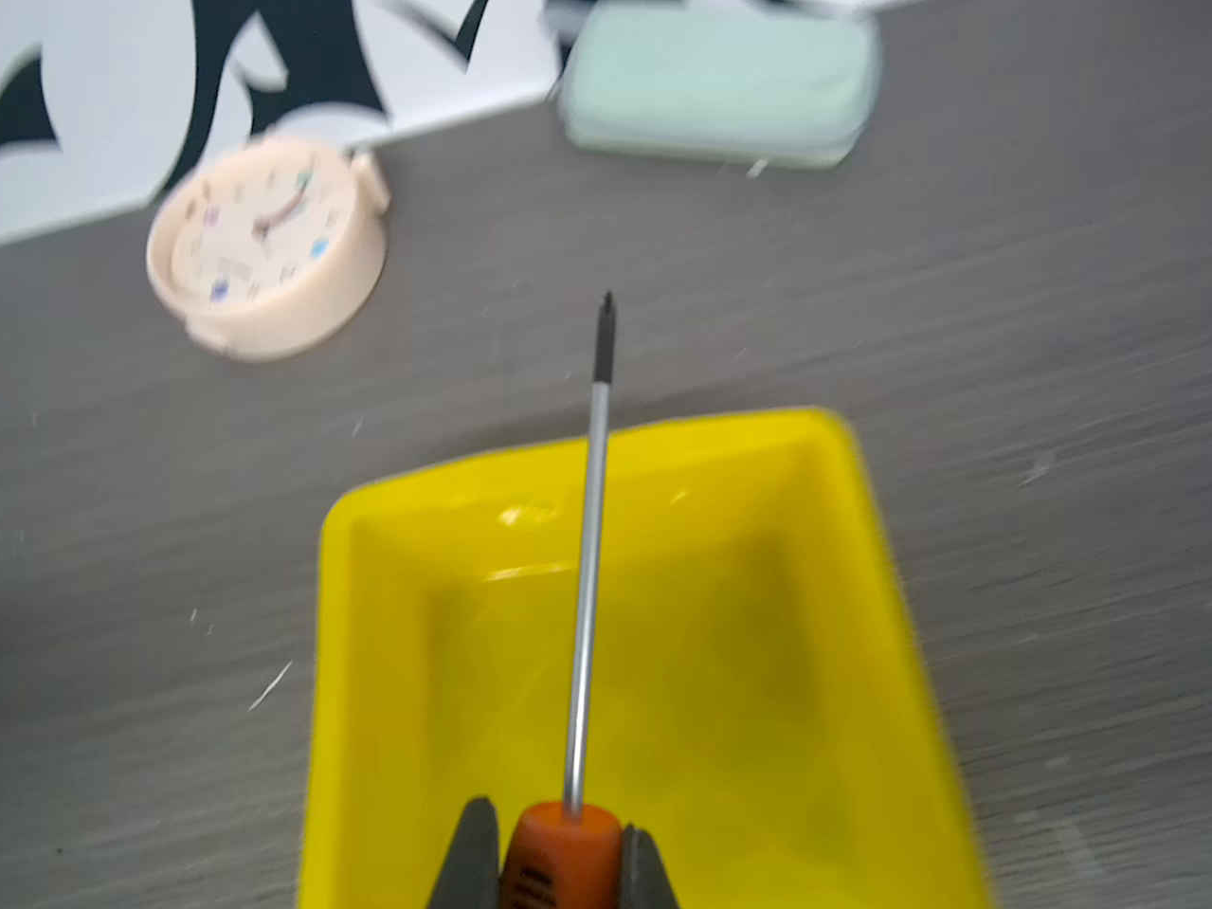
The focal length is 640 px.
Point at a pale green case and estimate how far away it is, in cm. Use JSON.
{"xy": [684, 79], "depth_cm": 34.1}
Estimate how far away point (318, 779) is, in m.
0.188
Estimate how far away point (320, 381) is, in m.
0.337
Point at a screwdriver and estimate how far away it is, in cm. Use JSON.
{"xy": [558, 884], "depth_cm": 7.3}
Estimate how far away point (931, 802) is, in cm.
15.9
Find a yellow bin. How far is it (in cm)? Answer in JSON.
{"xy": [772, 750], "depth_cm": 23.0}
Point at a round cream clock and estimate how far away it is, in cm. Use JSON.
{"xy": [267, 228], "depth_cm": 34.3}
